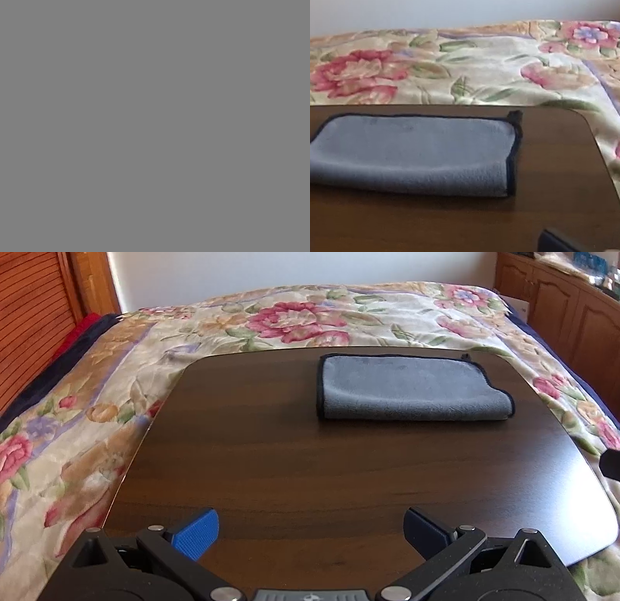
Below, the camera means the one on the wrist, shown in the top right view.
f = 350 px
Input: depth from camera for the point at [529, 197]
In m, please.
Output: 0.385 metres
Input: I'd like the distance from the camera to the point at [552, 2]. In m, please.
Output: 1.645 metres
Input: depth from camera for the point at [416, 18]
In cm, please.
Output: 172.4 centimetres
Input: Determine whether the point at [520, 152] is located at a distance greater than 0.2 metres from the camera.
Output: yes
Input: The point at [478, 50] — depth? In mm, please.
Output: 886 millimetres
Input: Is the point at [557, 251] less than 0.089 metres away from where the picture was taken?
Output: no
